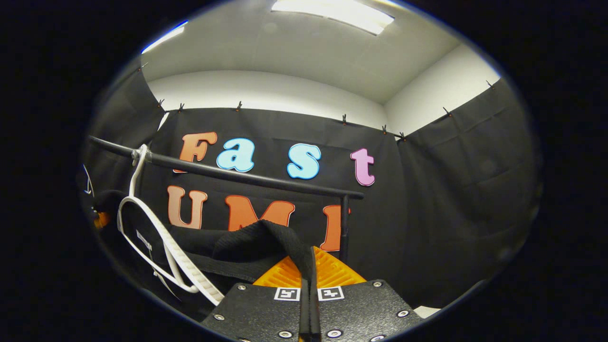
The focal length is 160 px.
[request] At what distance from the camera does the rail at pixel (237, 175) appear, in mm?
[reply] 206 millimeters
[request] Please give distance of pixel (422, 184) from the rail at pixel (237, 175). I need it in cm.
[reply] 113.3 centimeters
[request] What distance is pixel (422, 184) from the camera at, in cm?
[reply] 84.4 centimeters
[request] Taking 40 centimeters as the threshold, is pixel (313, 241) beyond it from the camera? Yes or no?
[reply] yes
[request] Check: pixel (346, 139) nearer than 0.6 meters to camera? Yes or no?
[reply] no
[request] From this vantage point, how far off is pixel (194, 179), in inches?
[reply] 31.3 inches
